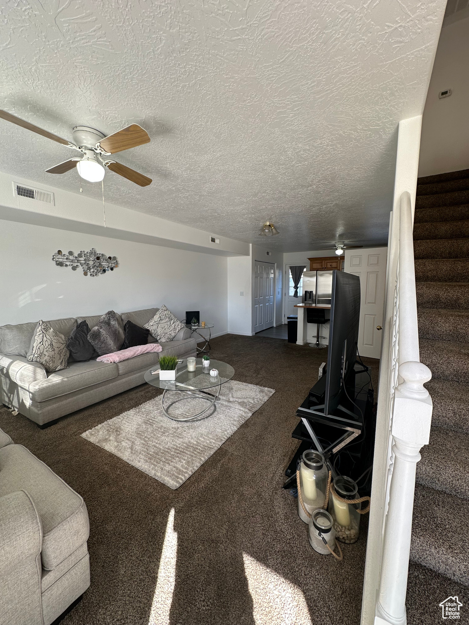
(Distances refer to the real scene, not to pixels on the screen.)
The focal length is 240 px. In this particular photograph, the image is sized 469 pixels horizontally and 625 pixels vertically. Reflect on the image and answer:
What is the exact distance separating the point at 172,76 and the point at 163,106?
24 cm

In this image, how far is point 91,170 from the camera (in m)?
1.61

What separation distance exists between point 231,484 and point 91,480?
1015mm

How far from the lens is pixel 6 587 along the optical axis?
77 centimetres

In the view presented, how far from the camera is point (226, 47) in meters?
1.04

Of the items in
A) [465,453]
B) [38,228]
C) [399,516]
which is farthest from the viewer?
[38,228]

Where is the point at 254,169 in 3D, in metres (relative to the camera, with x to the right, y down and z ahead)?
(0.18, -1.32, 2.21)

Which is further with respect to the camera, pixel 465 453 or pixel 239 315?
pixel 239 315

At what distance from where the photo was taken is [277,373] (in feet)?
12.6

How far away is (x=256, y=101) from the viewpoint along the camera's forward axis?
4.43ft

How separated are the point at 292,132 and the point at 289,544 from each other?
8.32ft

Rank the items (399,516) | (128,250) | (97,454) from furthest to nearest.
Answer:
(128,250)
(97,454)
(399,516)

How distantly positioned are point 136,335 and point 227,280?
11.8 ft

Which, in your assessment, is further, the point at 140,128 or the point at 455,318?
the point at 455,318

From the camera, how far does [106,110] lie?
1.44 metres

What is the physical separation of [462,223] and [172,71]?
2.53 metres

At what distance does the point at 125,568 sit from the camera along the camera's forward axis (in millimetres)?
1209

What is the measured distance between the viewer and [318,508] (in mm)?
1389

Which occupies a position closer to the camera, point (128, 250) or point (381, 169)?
point (381, 169)

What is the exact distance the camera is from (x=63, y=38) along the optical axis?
3.32 feet

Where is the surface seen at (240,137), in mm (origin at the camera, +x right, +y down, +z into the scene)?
(42, -1251, 1712)

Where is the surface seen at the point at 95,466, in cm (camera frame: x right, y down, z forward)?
(-108, 121, 187)

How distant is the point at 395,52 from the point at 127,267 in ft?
13.3
